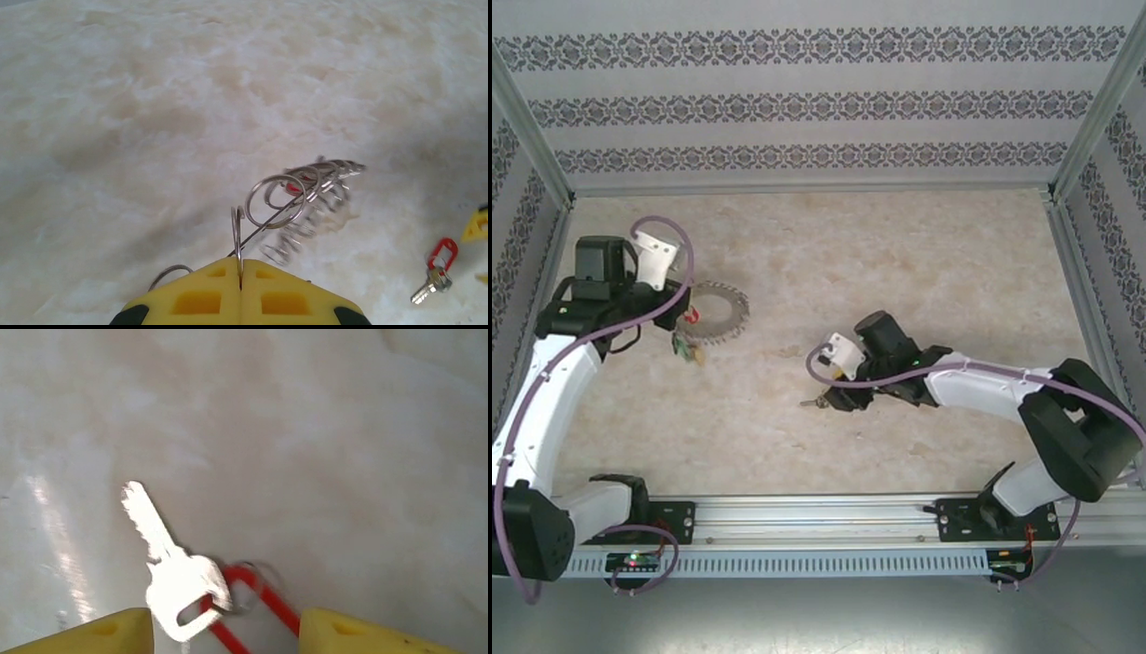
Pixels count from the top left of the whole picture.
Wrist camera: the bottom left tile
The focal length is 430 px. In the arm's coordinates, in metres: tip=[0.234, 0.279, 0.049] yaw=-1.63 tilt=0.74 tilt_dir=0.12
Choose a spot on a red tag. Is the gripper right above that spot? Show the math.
Red tag: at (256, 632)
Where the gripper would land: (246, 617)
Error right in the picture: about 0.003 m
Error up in the picture: about -0.005 m
Picture right, in the arm's axes = (cos(yaw), sin(yaw)) = (cos(-1.63), sin(-1.63)) = (-0.059, -0.998)
Picture up, in the arm's axes = (-sin(yaw), cos(yaw)) = (0.998, -0.059)
Move = error right * picture right + error up * picture up = 0.003 * (-0.059, -0.998) + (-0.005) * (0.998, -0.059) = (-0.005, -0.003) m
Target = tip + move = (0.234, 0.279) + (-0.005, -0.003) = (0.229, 0.276) m
Length of the move = sqrt((-0.005)^2 + (-0.003)^2) = 0.006 m
Lined up (within 0.02 m)? 0.006 < 0.02, so yes
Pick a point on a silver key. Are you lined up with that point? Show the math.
Silver key: at (168, 568)
Where the gripper would land: (246, 617)
Error right in the picture: about -0.025 m
Error up in the picture: about 0.015 m
Picture right, in the arm's axes = (cos(yaw), sin(yaw)) = (cos(-1.63), sin(-1.63)) = (-0.059, -0.998)
Picture up, in the arm's axes = (-sin(yaw), cos(yaw)) = (0.998, -0.059)
Move = error right * picture right + error up * picture up = -0.025 * (-0.059, -0.998) + 0.015 * (0.998, -0.059) = (0.016, 0.024) m
Target = tip + move = (0.234, 0.279) + (0.016, 0.024) = (0.250, 0.303) m
Length of the move = sqrt(0.016^2 + 0.024^2) = 0.029 m
Lined up (within 0.02 m)? 0.029 >= 0.02, so no
